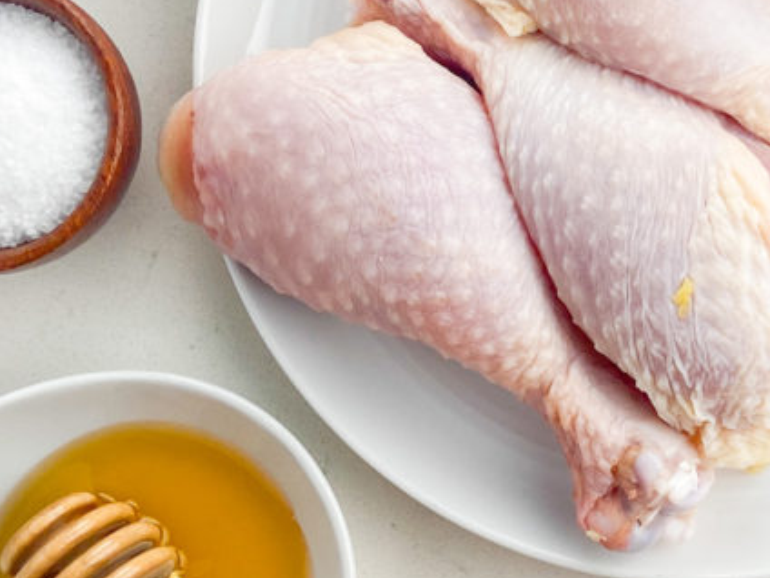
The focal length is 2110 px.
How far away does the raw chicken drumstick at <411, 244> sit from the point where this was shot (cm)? 41.0
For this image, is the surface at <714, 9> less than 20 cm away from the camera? no
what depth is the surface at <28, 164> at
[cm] 43.7
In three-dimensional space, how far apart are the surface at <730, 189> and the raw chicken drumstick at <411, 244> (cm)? 6.3
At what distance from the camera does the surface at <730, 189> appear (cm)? 41.0
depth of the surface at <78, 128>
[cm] 44.2
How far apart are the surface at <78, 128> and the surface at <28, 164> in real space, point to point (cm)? 1.3
